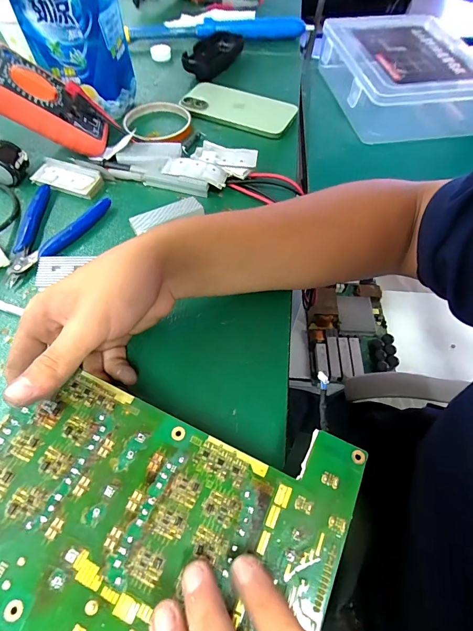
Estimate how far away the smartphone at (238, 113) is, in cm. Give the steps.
Opposite edges: (185, 95), (291, 123)
True size across the line of sight ≈ 14.1 cm
Size in the image = sqrt((291 - 185)^2 + (123 - 95)^2) = 110 px
Focal length ≈ 340 px
Depth = focal length * true size / size in the image = 340 * 14.1 / 110 = 43.6 cm
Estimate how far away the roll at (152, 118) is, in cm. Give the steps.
Opposite edges: (122, 121), (191, 122)
True size across the line of sight ≈ 8.4 cm
Size in the image = sqrt((191 - 122)^2 + (122 - 121)^2) = 69 px
Depth = focal length * true size / size in the image = 340 * 8.4 / 69 = 41.4 cm
